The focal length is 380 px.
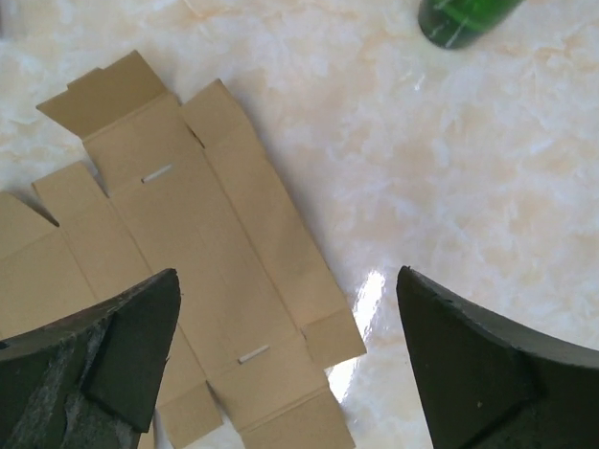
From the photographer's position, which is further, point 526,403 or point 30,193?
point 30,193

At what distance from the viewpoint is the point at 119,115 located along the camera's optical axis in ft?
1.050

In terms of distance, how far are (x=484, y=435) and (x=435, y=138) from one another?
0.281 metres

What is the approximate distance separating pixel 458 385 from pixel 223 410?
0.277 metres

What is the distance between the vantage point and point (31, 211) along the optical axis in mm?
322

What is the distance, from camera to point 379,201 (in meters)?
0.323

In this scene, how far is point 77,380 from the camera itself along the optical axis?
0.077m

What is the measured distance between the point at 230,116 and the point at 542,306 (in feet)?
1.026

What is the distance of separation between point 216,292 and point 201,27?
0.231 metres

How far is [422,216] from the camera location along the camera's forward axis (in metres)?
0.323

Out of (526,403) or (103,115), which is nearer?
(526,403)

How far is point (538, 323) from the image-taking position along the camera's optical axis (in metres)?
0.322

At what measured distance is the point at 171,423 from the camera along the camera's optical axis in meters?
0.319

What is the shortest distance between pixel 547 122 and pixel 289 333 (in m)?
0.290

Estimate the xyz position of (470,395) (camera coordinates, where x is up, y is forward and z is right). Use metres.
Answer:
(-0.041, 0.089, 0.041)

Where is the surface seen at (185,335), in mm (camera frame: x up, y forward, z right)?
(-96, 321, -98)

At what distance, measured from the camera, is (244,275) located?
32.2 cm

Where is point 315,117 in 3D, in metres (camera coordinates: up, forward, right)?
(0.092, 0.324, 0.014)

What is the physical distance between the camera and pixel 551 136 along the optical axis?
32.4 centimetres

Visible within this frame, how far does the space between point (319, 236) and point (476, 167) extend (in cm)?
14.9

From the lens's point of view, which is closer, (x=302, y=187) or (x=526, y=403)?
(x=526, y=403)
